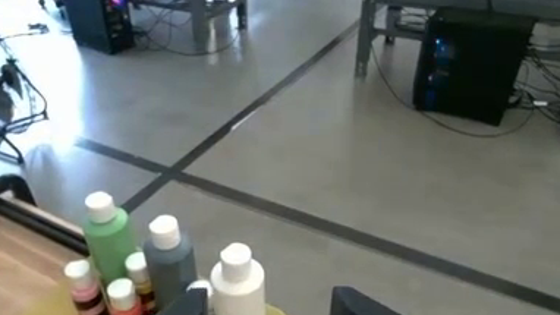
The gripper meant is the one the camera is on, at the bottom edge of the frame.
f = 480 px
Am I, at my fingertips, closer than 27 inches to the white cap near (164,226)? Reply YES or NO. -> YES
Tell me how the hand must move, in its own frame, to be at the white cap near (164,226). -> 3.1 inches to the left, 4.1 inches down, 13.1 inches forward
